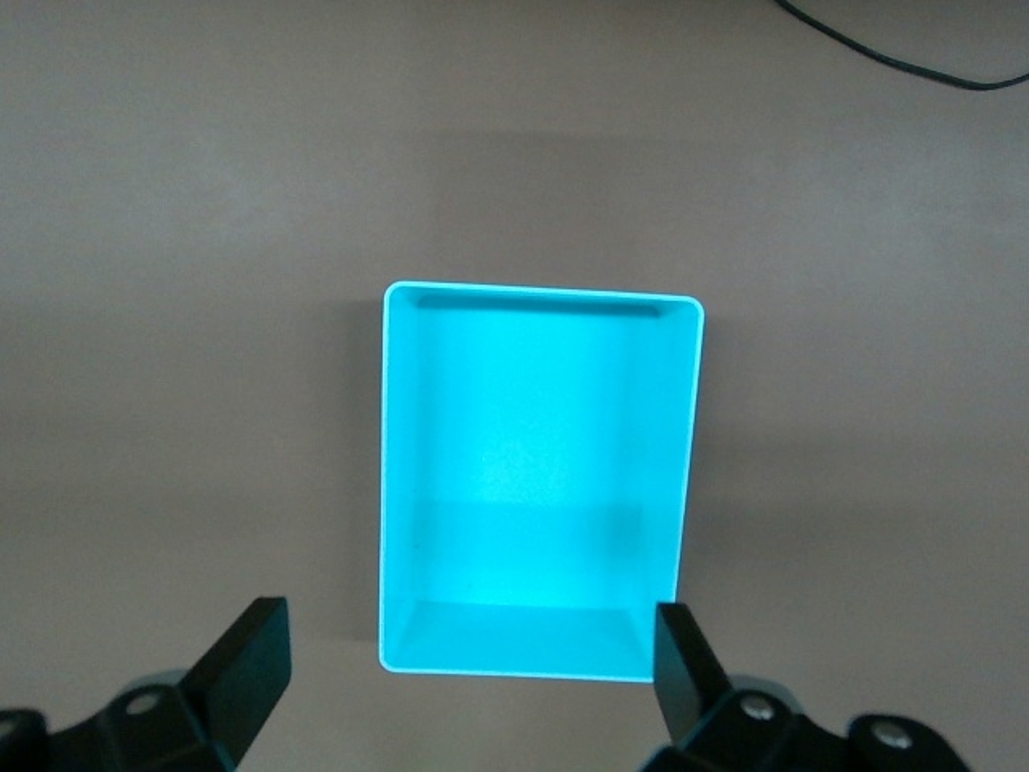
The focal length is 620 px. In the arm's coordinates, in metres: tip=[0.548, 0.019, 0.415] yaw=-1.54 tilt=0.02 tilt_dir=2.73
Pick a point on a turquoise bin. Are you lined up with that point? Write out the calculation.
Turquoise bin: pixel (537, 406)
Spot straight below the gripper: (505, 398)
Offset right in the image ~ 0.027 m
Offset up in the image ~ -0.007 m
Image right, in the arm's axes = (cos(yaw), sin(yaw)) = (cos(-1.54), sin(-1.54)) = (0.031, -1.000)
Image up, in the arm's axes = (-sin(yaw), cos(yaw)) = (1.000, 0.031)
Move = offset right * image right + offset up * image up = 0.027 * (0.031, -1.000) + (-0.007) * (1.000, 0.031) = (-0.006, -0.027) m
New position = tip + move = (0.548, 0.019) + (-0.006, -0.027) = (0.542, -0.008) m
Length of the move = sqrt((-0.006)**2 + (-0.027)**2) = 0.028 m
Lined up (within 0.02 m)? 0.028 >= 0.02, so no
